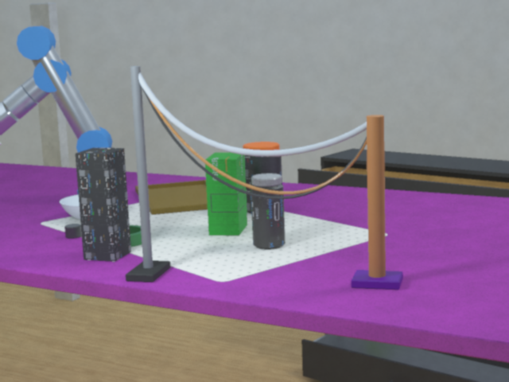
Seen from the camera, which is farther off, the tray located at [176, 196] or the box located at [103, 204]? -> Ranking the tray located at [176, 196] and the box located at [103, 204] by depth, the farther comes out as the tray.
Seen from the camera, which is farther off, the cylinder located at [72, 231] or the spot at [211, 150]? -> Ranking the cylinder located at [72, 231] and the spot at [211, 150] by depth, the farther comes out as the spot at [211, 150].
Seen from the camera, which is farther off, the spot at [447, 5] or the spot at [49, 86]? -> Ranking the spot at [447, 5] and the spot at [49, 86] by depth, the farther comes out as the spot at [447, 5].
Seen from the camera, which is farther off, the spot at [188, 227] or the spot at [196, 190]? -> Ranking the spot at [188, 227] and the spot at [196, 190] by depth, the farther comes out as the spot at [196, 190].
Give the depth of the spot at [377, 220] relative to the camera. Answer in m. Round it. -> The distance from the camera to the spot at [377, 220] is 1.5 m.
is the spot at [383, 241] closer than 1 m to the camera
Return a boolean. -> False
